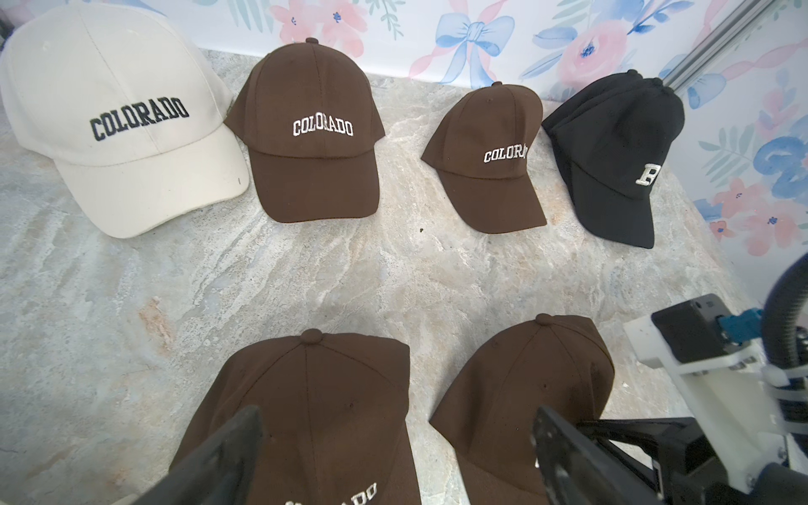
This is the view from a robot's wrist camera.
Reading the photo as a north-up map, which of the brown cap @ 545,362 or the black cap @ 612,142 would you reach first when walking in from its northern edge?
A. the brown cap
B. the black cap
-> B
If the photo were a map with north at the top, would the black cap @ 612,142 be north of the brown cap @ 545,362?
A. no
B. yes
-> B
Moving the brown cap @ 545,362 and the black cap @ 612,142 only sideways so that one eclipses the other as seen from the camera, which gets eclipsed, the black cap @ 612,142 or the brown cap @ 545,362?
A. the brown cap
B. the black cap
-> B
